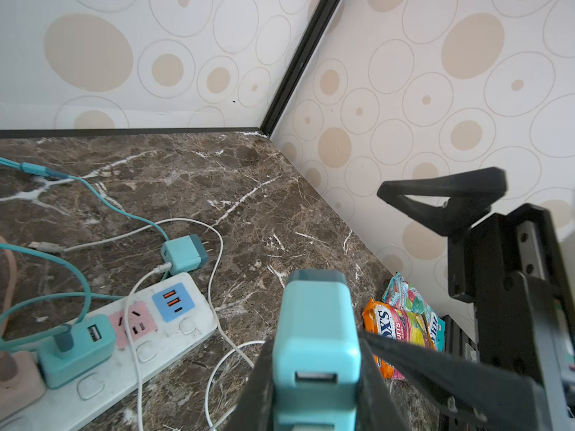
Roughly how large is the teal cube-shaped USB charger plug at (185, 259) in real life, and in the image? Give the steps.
Real span: about 4.5 cm
Edge pixels: (178, 238), (190, 271)
Span in pixels = sqrt((190 - 178)^2 + (271 - 238)^2) = 35 px
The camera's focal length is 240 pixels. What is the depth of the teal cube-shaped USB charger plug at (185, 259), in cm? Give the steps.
Distance = focal length * real span / span in pixels = 240 * 4.5 / 35 = 30.9 cm
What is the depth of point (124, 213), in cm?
32.9
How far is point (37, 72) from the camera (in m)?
0.33
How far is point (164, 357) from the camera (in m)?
0.24
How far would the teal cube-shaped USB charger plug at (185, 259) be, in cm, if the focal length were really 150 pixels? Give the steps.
Distance = focal length * real span / span in pixels = 150 * 4.5 / 35 = 19.3 cm
